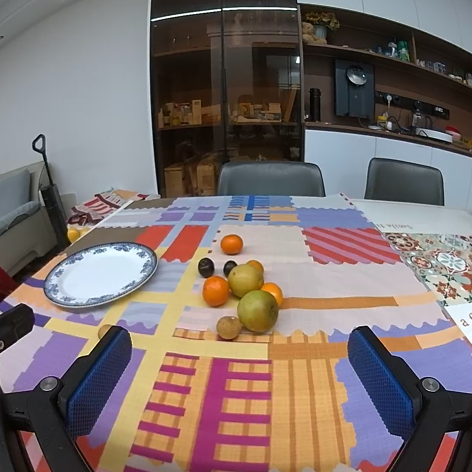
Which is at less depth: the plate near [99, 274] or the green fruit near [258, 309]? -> green fruit
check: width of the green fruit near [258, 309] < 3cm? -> No
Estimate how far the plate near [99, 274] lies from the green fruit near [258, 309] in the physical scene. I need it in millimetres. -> 301
